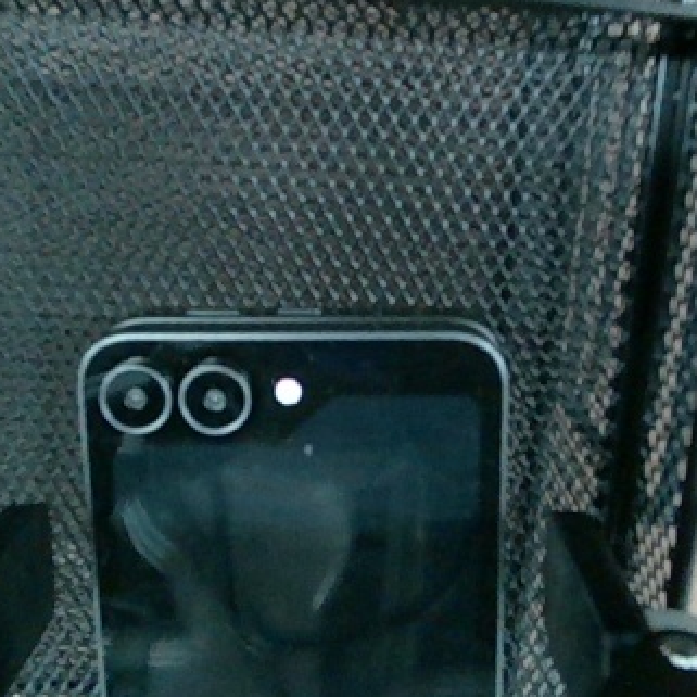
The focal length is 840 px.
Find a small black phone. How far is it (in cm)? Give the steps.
Position in the image: (292, 537)
Opposite edges: (94, 531), (498, 531)
Apparent span = 498 - 94 = 404 px
Physical span ~ 6.9 cm
Distance = focal length * physical span / apparent span = 840 * 6.9 / 404 = 14.3 cm
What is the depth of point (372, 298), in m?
0.274
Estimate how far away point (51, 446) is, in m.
0.282
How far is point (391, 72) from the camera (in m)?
0.261
